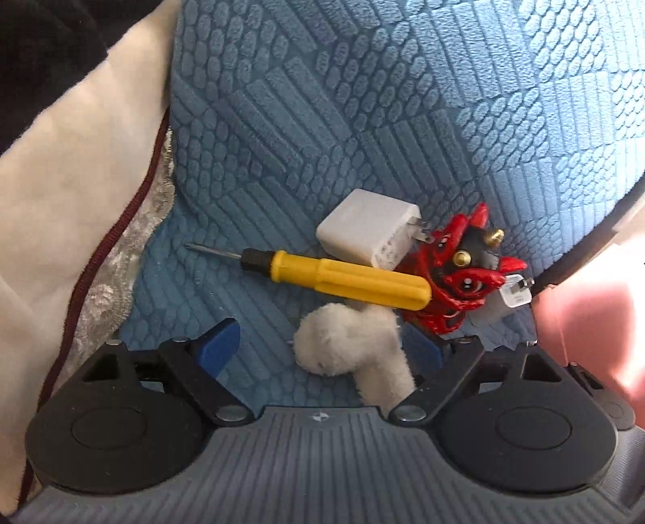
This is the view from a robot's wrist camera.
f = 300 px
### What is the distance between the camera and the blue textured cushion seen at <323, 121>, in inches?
~6.5 inches.

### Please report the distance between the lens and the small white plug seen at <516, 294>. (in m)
~0.213 meters.

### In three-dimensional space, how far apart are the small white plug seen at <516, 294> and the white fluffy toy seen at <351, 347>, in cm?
~15.4 centimeters.

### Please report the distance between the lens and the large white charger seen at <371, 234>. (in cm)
~18.8 centimeters.

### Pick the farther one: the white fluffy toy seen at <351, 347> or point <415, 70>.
The white fluffy toy seen at <351, 347>.

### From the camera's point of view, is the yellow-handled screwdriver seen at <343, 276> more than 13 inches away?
No.

